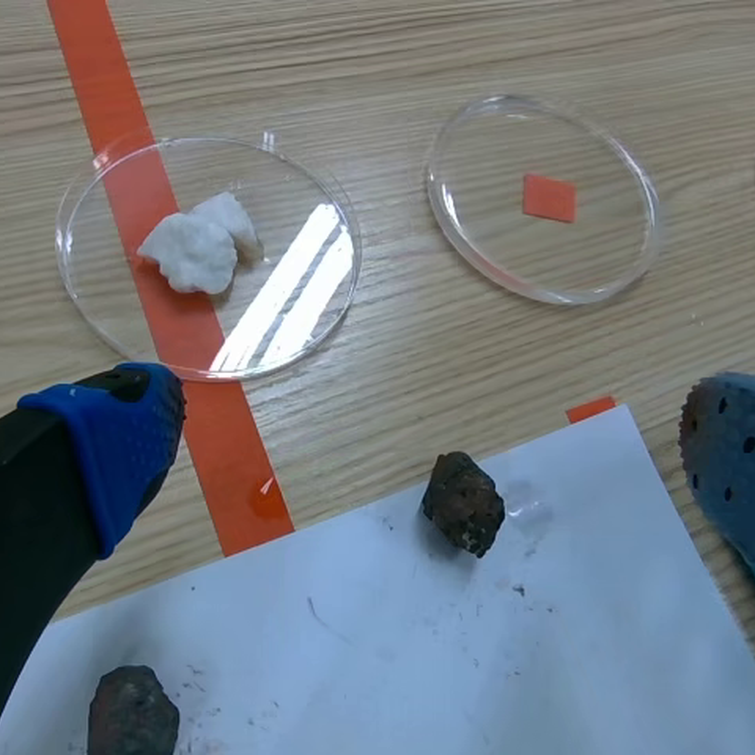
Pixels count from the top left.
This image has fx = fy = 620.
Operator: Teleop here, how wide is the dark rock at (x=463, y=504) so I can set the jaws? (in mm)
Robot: 24 mm
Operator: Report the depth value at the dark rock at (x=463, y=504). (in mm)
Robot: 166 mm
